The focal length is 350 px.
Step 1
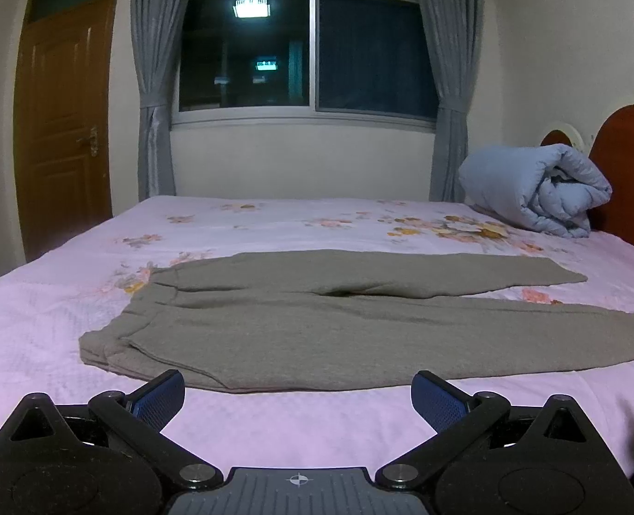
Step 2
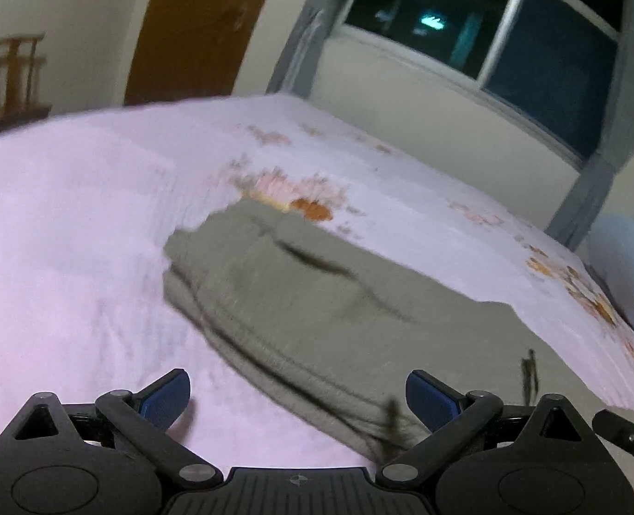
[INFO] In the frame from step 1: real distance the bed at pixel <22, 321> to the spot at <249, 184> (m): 1.62
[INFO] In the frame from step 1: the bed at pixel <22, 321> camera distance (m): 0.36
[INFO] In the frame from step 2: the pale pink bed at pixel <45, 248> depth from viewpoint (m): 0.20
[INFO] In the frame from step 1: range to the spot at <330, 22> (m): 1.76
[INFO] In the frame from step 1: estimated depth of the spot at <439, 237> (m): 0.85
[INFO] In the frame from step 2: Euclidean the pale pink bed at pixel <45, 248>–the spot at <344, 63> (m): 1.76
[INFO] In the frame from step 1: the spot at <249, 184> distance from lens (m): 1.90
